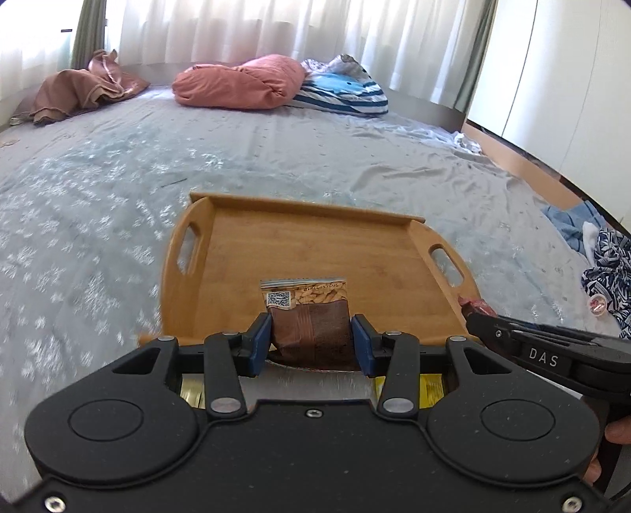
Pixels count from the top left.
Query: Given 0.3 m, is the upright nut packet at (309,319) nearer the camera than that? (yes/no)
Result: yes
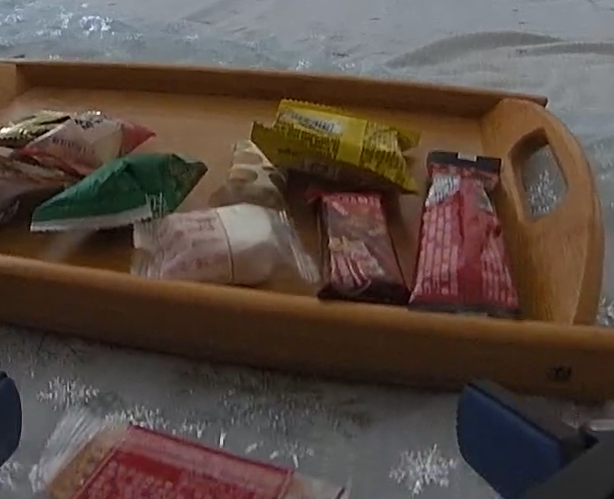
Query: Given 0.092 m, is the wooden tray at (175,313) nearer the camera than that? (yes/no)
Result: no
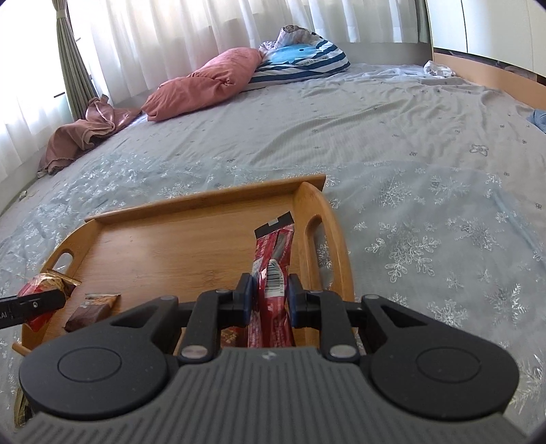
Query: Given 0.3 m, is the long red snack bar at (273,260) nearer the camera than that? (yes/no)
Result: yes
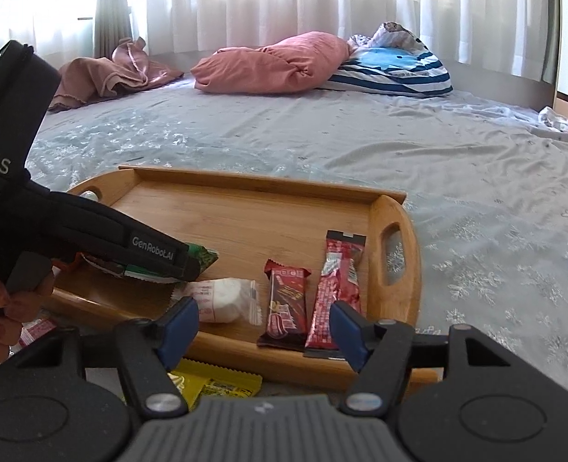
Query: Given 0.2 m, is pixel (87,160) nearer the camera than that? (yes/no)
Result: no
